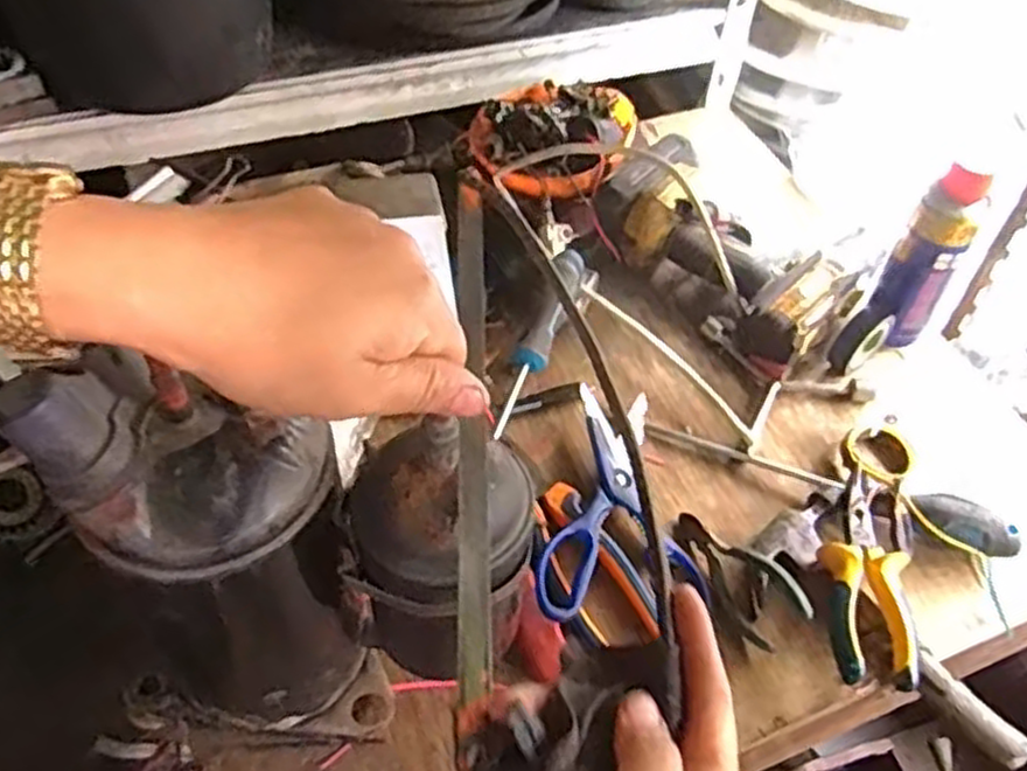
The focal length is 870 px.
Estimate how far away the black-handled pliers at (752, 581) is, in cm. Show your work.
Edge pixels: (672, 525), (774, 650)
True size parallel to the image plane ≈ 11.0 cm
Apparent size = √((774 - 672)² + (650 - 525)²) = 161 px
Depth = focal length × true size / apparent size = 870 × 11.0 / 161 = 59.4 cm
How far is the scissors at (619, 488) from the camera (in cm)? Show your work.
Edge pixels: (583, 383), (705, 593)
True size parallel to the image plane ≈ 17.2 cm
Apparent size = √((705 - 583)² + (593 - 383)²) = 243 px
Depth = focal length × true size / apparent size = 870 × 17.2 / 243 = 61.6 cm
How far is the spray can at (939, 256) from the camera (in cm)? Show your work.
Edge pixels: (983, 172), (885, 348)
True size parallel to the image plane ≈ 15.7 cm
Apparent size = √((983 - 885)² + (348 - 172)²) = 201 px
Depth = focal length × true size / apparent size = 870 × 15.7 / 201 = 68.0 cm
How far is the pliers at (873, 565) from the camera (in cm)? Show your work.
Edge pixels: (876, 482), (894, 686)
True size parallel to the image plane ≈ 13.5 cm
Apparent size = √((894 - 876)² + (686 - 482)²) = 205 px
Depth = focal length × true size / apparent size = 870 × 13.5 / 205 = 57.3 cm
